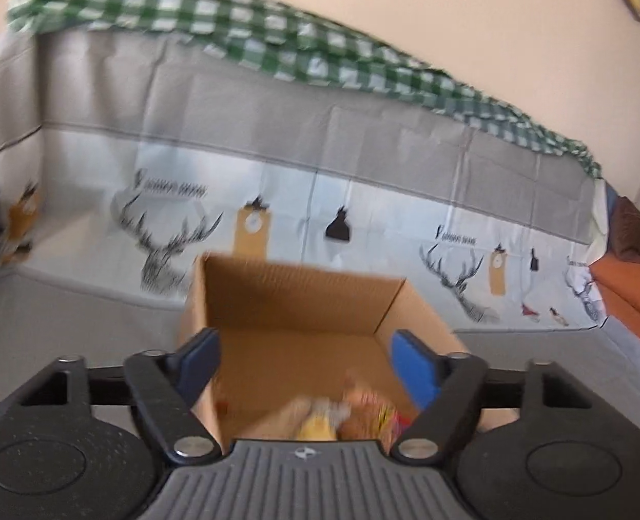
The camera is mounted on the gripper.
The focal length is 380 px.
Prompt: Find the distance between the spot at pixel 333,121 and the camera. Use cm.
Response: 67.2 cm

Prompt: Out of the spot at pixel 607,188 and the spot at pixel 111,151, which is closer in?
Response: The spot at pixel 111,151

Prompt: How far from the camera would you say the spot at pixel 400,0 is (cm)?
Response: 71.5 cm

